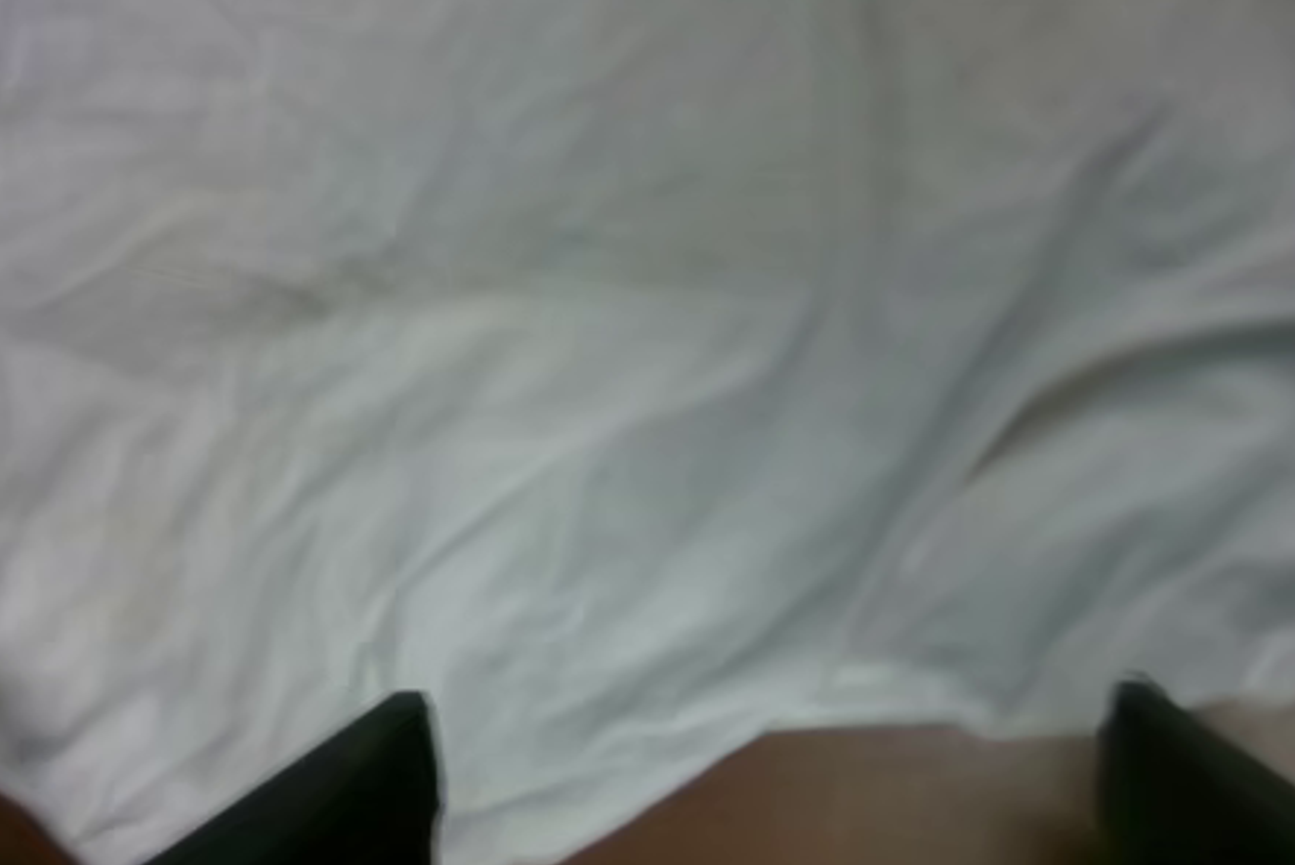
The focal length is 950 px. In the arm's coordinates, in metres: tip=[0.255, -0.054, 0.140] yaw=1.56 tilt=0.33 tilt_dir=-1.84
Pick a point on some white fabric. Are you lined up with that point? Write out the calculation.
White fabric: pixel (657, 318)
Going straight down, the gripper lands at: (963, 355)
Offset right in the picture: about -0.082 m
Offset up in the picture: about 0.003 m
Picture right, in the arm's axes = (cos(yaw), sin(yaw)) = (cos(1.56), sin(1.56)) = (0.011, 1.000)
Picture up, in the arm's axes = (-sin(yaw), cos(yaw)) = (-1.000, 0.011)
Move = offset right * picture right + offset up * picture up = -0.082 * (0.011, 1.000) + 0.003 * (-1.000, 0.011) = (-0.004, -0.082) m
Target = tip + move = (0.255, -0.054) + (-0.004, -0.082) = (0.251, -0.136) m
Length of the move = sqrt((-0.004)^2 + (-0.082)^2) = 0.082 m
Lined up (within 0.02 m)? 0.082 >= 0.02, so no
